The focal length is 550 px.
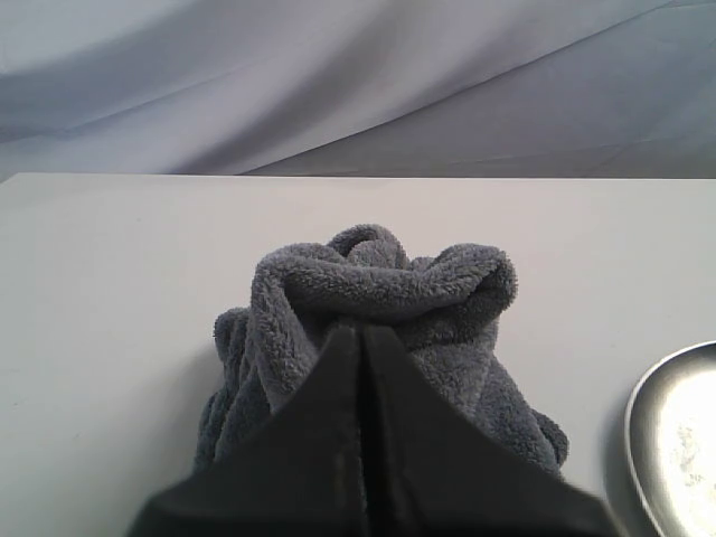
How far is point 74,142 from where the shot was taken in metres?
1.13

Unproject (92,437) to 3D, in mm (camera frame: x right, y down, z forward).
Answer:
(-165, 121, 348)

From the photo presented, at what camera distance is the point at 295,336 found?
0.790 feet

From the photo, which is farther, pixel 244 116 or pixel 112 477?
pixel 244 116

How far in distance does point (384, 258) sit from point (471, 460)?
0.855ft

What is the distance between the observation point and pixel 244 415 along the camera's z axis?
0.860 feet

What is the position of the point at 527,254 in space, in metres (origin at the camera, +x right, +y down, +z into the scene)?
(0.164, 0.010, 0.528)

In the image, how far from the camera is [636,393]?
1.147 ft

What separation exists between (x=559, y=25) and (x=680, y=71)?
0.25 m

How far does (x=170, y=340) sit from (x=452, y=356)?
245 mm

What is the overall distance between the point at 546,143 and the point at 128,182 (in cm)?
78.8

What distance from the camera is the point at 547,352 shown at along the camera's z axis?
1.331ft

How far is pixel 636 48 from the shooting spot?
100.8 cm

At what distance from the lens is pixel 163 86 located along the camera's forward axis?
1060mm

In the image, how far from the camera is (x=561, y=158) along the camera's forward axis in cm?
111.8

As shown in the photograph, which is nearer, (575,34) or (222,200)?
(222,200)

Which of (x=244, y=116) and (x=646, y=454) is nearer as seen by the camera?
(x=646, y=454)

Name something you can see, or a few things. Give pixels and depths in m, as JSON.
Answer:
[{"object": "towel", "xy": [380, 280], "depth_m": 0.268}]
